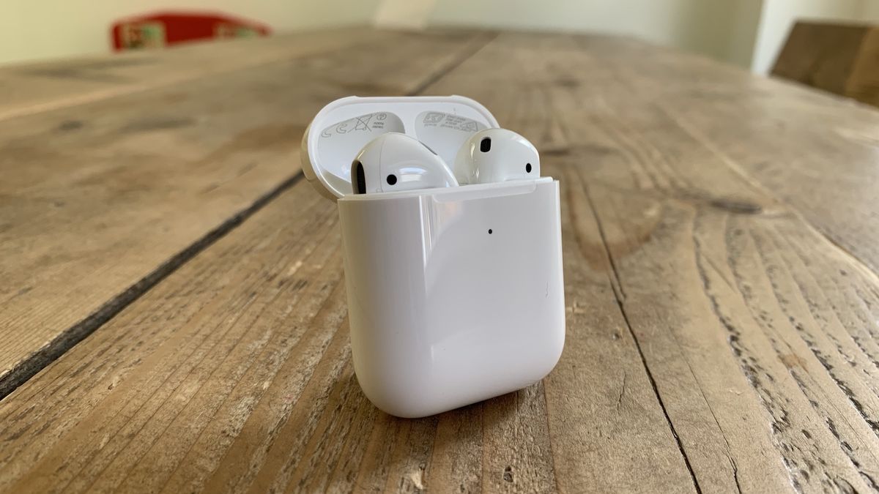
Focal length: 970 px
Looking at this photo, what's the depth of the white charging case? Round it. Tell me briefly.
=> Maybe 19 cm.
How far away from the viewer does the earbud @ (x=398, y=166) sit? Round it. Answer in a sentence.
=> The depth is 19 cm.
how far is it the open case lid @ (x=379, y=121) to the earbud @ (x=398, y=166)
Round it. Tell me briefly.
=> Somewhere around 3 cm.
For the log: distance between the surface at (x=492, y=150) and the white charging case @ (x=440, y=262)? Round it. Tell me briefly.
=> Roughly 3 cm.
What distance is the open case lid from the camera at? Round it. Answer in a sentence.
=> The open case lid sits about 22 cm away.
